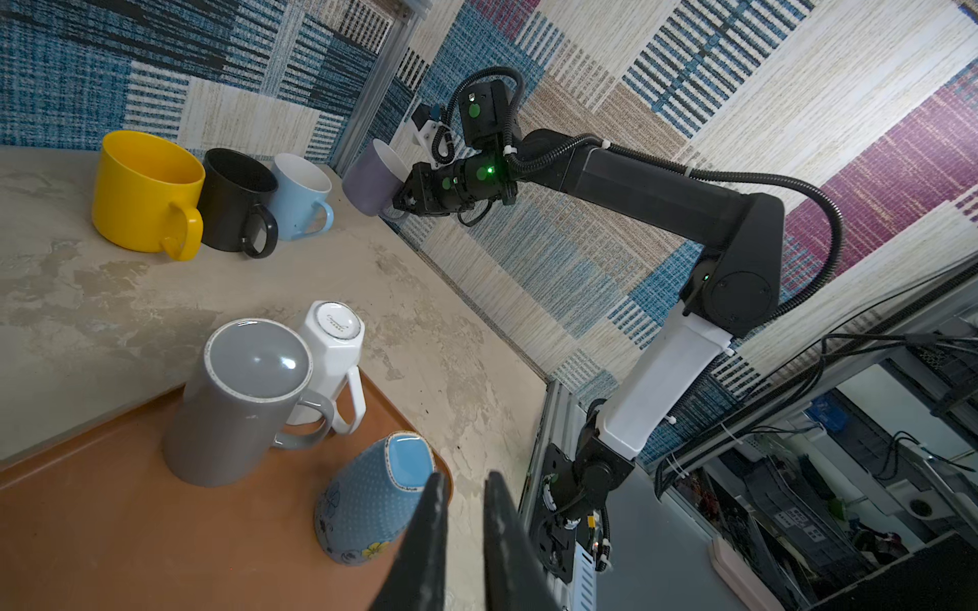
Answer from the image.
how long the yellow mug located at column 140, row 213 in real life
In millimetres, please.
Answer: 119 mm.
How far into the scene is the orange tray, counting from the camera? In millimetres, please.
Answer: 235 mm.
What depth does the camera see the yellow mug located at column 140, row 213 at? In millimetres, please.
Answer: 351 mm.
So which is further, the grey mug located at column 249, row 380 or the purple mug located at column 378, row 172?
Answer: The purple mug.
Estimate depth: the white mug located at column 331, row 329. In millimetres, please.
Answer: 329 mm.
